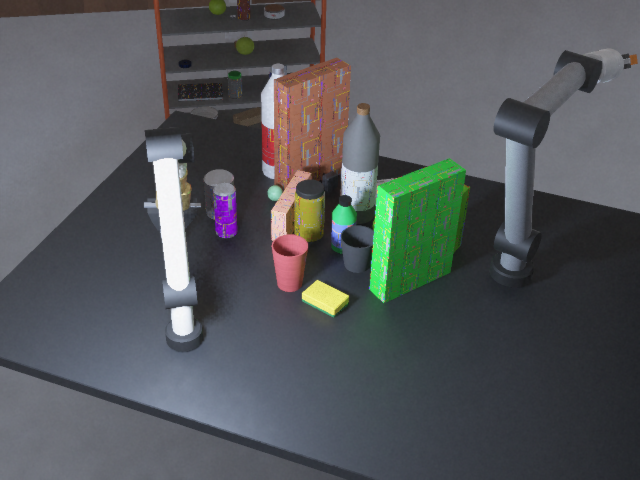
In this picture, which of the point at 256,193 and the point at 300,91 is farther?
the point at 256,193

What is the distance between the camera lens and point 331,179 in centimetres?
225.9

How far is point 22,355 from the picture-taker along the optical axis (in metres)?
1.795

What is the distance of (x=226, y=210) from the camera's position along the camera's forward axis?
205.8cm

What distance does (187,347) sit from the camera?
1.805 meters

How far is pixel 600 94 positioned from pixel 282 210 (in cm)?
269.8

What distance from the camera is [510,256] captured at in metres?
1.968

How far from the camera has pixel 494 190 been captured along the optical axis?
2.302m

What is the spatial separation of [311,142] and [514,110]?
68.6cm

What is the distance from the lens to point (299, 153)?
2.199 metres

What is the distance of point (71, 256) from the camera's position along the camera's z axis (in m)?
2.048

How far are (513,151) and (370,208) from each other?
533mm

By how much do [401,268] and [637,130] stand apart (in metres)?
2.492

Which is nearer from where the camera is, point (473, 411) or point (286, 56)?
point (473, 411)

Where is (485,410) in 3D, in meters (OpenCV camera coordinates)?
(0.326, 0.336, 1.709)

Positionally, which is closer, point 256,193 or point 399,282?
point 399,282

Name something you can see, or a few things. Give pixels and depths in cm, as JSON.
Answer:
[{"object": "box", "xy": [310, 120], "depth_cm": 216.3}, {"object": "charger", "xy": [329, 181], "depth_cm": 225.8}]

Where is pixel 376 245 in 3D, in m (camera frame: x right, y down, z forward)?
(0.123, 0.012, 1.887)
